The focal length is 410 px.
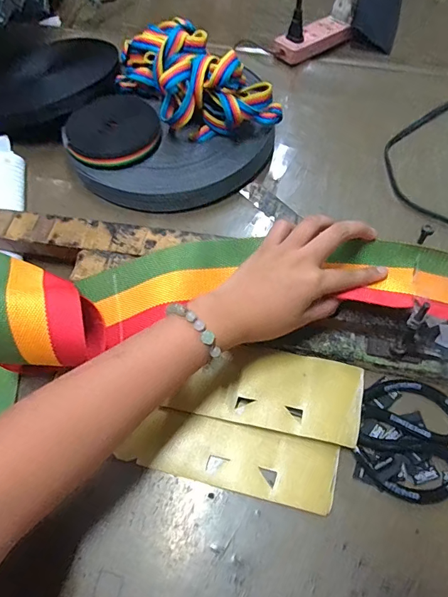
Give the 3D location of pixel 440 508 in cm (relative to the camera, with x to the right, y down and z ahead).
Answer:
(18.3, 17.8, 32.6)

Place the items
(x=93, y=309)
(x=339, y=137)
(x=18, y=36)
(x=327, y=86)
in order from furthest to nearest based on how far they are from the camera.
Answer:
(x=18, y=36)
(x=327, y=86)
(x=339, y=137)
(x=93, y=309)

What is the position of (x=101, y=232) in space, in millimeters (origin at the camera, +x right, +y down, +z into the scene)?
(-123, -66, 437)

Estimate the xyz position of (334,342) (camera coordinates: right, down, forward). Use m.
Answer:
(0.107, 0.044, 0.388)

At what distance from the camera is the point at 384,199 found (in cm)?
50.0

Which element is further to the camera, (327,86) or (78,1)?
(78,1)

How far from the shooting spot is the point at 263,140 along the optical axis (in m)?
0.504

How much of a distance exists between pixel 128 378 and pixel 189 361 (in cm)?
4.6

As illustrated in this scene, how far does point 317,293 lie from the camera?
33.5 centimetres

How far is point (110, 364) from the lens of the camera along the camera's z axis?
0.289 m

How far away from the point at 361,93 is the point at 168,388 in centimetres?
52.9

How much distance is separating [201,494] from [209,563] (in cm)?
5.2

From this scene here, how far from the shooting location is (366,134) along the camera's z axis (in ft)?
1.842

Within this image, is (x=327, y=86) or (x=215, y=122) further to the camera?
(x=327, y=86)

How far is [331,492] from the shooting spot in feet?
1.096

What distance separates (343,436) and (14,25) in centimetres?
74.6

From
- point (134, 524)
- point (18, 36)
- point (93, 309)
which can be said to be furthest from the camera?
point (18, 36)

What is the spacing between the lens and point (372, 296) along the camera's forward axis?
0.356m

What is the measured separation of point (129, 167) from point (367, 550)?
0.466 metres

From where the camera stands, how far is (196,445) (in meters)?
0.360

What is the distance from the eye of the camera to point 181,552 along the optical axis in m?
0.322

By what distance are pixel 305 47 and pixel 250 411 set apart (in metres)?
0.540

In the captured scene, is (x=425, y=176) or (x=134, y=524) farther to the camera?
(x=425, y=176)
